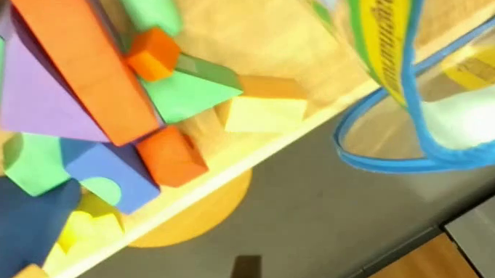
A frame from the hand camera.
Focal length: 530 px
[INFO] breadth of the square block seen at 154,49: 3.5cm
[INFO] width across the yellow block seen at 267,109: 5.0cm
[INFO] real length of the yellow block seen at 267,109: 8.0cm
